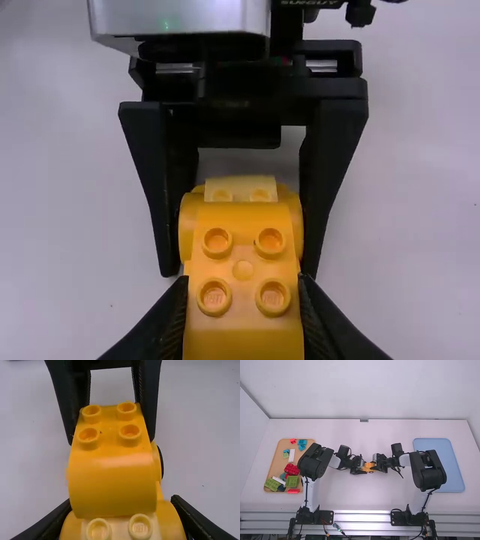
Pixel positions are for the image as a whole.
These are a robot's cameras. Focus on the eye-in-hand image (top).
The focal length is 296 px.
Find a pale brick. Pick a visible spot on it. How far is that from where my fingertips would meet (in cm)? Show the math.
Where the fingertips would meet: at (243, 291), depth ≈ 9.5 cm
Pale brick: at (240, 186), depth ≈ 11.7 cm
Forward = object depth − fingertip depth = 11.7 − 9.5 = 2.2 cm
Right of the fingertips ≈ -0.1 cm
Down from the fingertips ≈ -3.3 cm
Total distance = √(forward² + right² + down²) = √(2.2² + (-0.1)² + (-3.3)²) = 4.0 cm
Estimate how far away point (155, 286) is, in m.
0.142
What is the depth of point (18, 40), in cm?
27.7
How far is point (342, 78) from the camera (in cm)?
11.5
